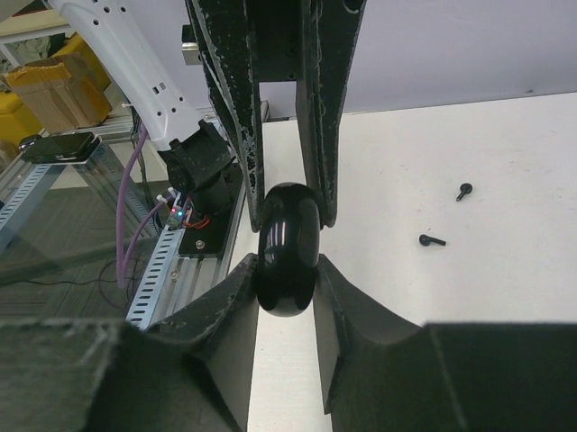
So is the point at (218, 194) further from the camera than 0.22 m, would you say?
yes

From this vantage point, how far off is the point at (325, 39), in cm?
11.3 cm

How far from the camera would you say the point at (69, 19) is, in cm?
36.8 cm

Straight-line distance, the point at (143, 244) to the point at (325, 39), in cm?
52.7 cm

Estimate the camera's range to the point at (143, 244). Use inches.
22.3 in

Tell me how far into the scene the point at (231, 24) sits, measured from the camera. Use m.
0.109 m

